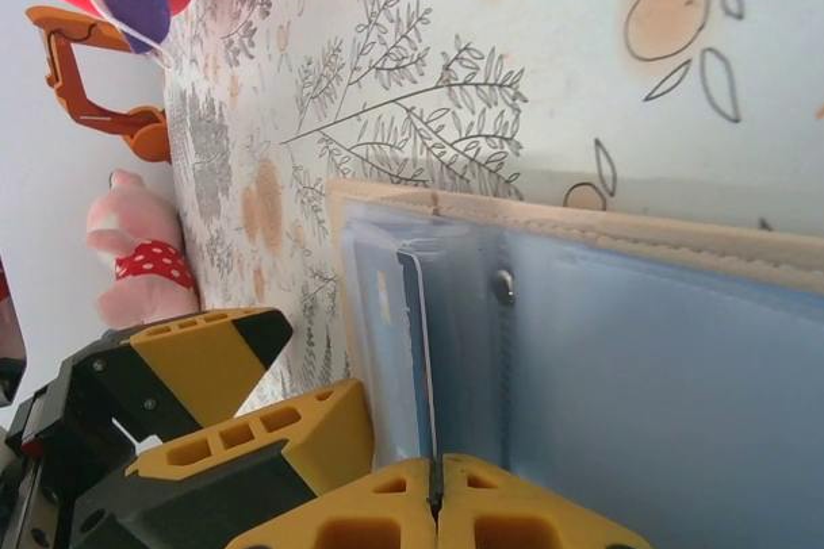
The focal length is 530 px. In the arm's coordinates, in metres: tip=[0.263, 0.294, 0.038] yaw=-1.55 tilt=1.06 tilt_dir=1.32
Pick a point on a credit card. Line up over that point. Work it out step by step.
Credit card: pixel (422, 360)
Where the gripper would land: (541, 449)
Offset right in the image ~ -0.016 m
Offset up in the image ~ 0.017 m
Image right, in the arm's axes = (cos(yaw), sin(yaw)) = (cos(-1.55), sin(-1.55)) = (0.021, -1.000)
Image up, in the arm's axes = (-sin(yaw), cos(yaw)) = (1.000, 0.021)
Move = offset right * image right + offset up * image up = -0.016 * (0.021, -1.000) + 0.017 * (1.000, 0.021) = (0.017, 0.016) m
New position = tip + move = (0.263, 0.294) + (0.017, 0.016) = (0.280, 0.310) m
Distance to move = sqrt(0.017**2 + 0.016**2) = 0.023 m
Lined up before moving (within 0.02 m)? 0.023 >= 0.02, so no
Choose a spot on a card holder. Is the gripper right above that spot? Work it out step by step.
Card holder: pixel (650, 375)
Where the gripper would land: (541, 449)
Offset right in the image ~ 0.023 m
Offset up in the image ~ 0.024 m
Image right, in the arm's axes = (cos(yaw), sin(yaw)) = (cos(-1.55), sin(-1.55)) = (0.021, -1.000)
Image up, in the arm's axes = (-sin(yaw), cos(yaw)) = (1.000, 0.021)
Move = offset right * image right + offset up * image up = 0.023 * (0.021, -1.000) + 0.024 * (1.000, 0.021) = (0.024, -0.022) m
New position = tip + move = (0.263, 0.294) + (0.024, -0.022) = (0.287, 0.272) m
Distance to move = sqrt(0.024**2 + (-0.022)**2) = 0.033 m
Lined up (within 0.02 m)? 0.033 >= 0.02, so no
